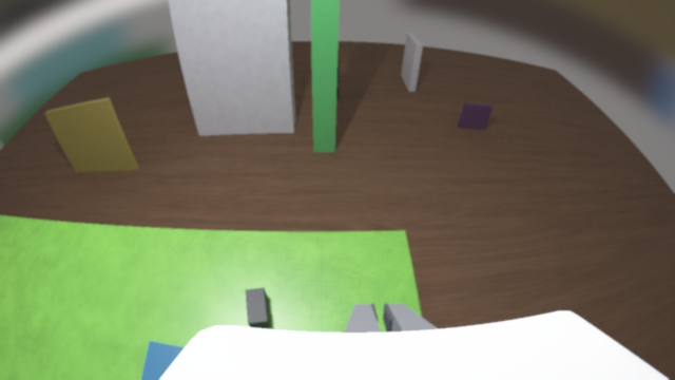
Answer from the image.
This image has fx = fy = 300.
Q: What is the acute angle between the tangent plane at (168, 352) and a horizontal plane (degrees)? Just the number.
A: 0
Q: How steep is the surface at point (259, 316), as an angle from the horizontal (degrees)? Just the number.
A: 1
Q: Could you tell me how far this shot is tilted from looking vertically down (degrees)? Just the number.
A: 45
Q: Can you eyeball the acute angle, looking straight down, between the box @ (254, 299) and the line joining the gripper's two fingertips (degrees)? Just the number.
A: 77
